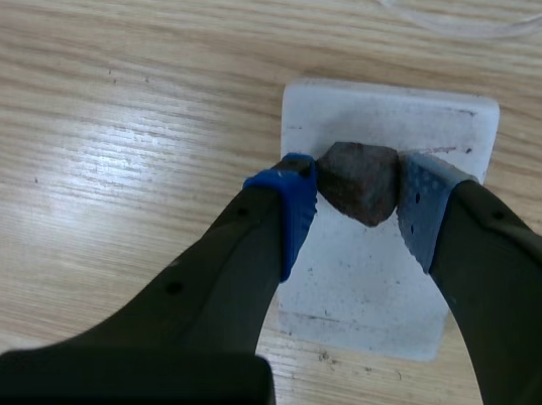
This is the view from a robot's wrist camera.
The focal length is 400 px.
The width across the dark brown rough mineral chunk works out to 0.028m.
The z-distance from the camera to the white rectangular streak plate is 0.142m.
